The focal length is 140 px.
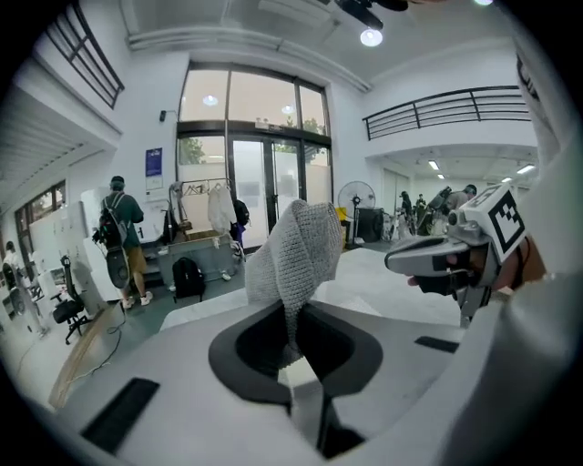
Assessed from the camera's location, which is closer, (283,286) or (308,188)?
(283,286)

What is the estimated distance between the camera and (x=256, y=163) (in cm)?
256.3

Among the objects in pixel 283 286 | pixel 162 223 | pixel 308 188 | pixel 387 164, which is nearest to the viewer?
pixel 283 286

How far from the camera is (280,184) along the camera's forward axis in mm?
2888

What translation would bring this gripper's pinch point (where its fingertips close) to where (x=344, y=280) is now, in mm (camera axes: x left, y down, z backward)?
(-235, 163, -457)

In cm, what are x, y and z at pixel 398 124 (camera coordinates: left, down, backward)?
(-288.7, -287.1, -251.2)

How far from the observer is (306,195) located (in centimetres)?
323.8

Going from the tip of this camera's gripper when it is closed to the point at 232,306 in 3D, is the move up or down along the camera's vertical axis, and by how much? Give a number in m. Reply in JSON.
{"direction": "down", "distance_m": 0.216}

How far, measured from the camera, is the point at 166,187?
1.656 m

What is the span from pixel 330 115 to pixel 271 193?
2.829 meters

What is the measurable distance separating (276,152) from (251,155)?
1.803ft

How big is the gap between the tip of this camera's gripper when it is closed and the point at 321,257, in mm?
42

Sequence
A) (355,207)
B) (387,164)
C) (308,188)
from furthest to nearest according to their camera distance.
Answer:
(387,164)
(308,188)
(355,207)

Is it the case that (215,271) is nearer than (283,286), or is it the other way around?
(283,286)

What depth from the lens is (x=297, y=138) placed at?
2.834 meters

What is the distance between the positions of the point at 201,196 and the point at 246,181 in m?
0.888

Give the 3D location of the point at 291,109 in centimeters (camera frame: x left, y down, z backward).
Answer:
(-3.1, -289.1, -261.5)

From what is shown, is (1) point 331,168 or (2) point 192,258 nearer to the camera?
(2) point 192,258

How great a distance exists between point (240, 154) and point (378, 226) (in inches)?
142.44

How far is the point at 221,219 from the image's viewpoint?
2.099 meters

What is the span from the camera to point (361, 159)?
349.4cm

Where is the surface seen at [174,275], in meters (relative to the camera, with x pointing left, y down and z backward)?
(1.461, 0.552, -1.405)

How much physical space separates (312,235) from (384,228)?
407.5 centimetres

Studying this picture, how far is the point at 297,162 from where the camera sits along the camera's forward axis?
2983 mm

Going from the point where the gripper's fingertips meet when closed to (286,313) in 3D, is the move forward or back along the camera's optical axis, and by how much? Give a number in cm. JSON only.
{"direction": "back", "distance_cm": 2.6}

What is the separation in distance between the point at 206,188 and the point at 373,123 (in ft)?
15.659

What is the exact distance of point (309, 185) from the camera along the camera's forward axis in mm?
3244
